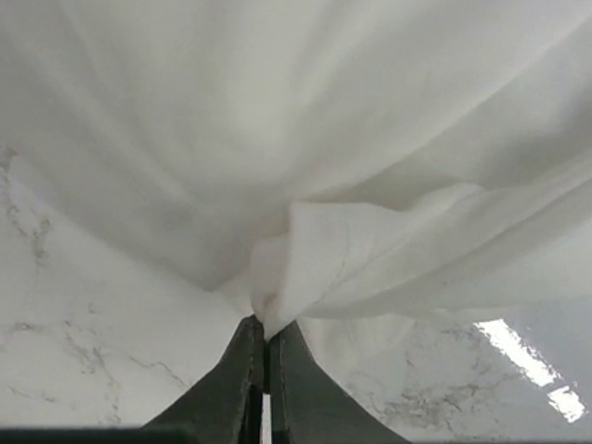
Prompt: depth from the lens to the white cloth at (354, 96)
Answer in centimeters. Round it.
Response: 15 centimeters.

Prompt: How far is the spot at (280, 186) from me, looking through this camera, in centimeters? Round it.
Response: 16 centimeters.

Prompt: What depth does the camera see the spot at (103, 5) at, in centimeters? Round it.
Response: 14 centimeters.

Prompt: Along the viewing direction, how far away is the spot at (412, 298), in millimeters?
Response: 169 millimeters.

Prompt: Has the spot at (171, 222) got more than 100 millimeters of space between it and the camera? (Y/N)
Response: Y.

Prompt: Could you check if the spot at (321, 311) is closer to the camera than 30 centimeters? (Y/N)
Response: Y.

